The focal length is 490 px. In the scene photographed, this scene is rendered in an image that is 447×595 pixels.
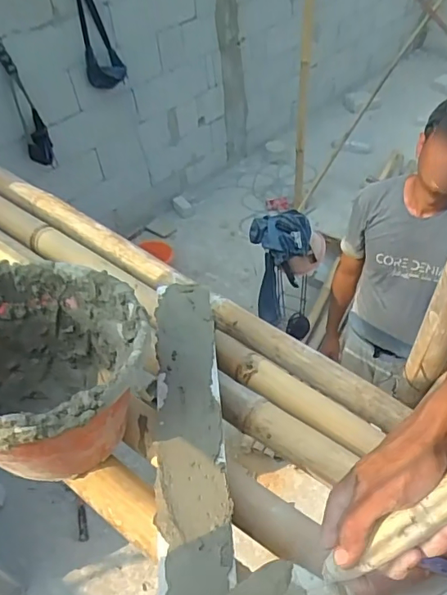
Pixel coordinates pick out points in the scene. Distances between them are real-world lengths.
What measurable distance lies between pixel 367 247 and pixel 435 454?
1.331 m

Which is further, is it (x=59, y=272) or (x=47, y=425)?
(x=59, y=272)

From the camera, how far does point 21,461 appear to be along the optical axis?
535 millimetres

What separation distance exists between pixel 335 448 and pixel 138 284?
0.432 meters

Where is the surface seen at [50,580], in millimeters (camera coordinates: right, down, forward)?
(-764, 1284, 2114)

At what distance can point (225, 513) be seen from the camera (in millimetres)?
481

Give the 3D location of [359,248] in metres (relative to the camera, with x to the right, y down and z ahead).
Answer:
(0.463, -0.138, 1.645)

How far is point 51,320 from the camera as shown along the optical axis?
0.659m

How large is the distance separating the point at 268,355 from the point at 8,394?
1.171ft

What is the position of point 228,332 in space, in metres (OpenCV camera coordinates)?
(0.014, 0.070, 0.815)

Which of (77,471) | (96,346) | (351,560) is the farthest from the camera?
(96,346)

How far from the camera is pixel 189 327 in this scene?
69.4 centimetres

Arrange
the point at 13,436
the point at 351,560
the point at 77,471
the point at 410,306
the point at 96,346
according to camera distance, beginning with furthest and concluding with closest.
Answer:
the point at 410,306 → the point at 96,346 → the point at 77,471 → the point at 13,436 → the point at 351,560

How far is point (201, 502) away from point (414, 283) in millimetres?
1233

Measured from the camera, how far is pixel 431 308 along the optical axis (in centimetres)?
68.7

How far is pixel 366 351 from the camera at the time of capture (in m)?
1.841

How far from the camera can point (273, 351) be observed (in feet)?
2.501

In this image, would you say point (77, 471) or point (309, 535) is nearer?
point (309, 535)

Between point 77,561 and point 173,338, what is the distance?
79.06 inches

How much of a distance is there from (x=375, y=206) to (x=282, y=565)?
53.08 inches

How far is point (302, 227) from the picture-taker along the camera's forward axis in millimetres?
2626

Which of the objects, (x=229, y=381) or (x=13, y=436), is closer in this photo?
(x=13, y=436)

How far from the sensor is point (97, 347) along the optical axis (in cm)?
66.2
